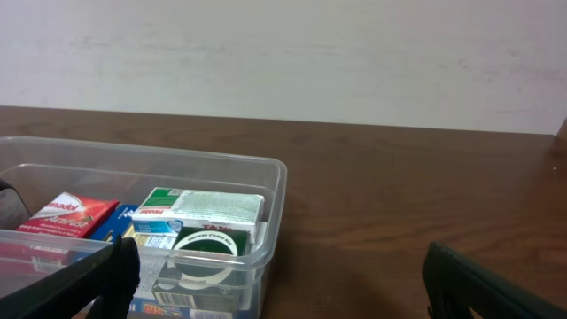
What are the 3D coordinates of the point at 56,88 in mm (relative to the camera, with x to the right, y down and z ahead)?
(-487, -152, 617)

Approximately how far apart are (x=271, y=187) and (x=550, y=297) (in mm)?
286

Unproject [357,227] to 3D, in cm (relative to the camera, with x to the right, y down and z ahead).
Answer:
(9.2, 8.3, 34.5)

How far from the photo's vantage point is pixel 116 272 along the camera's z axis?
0.083 meters

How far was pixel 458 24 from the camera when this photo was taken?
19.81 inches

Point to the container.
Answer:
(272, 197)

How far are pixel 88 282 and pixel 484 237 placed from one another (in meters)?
0.396

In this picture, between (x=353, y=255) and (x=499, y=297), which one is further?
(x=353, y=255)

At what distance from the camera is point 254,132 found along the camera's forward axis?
0.565 metres

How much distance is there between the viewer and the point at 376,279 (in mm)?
283

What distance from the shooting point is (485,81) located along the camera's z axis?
0.550 m

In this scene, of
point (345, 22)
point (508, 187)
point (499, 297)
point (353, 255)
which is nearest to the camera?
point (499, 297)

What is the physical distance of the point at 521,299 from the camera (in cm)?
6.0

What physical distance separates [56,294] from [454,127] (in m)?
0.685

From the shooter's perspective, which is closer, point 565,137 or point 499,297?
point 499,297

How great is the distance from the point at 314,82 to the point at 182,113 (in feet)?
0.951

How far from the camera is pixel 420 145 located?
538 millimetres

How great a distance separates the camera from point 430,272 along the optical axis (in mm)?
92
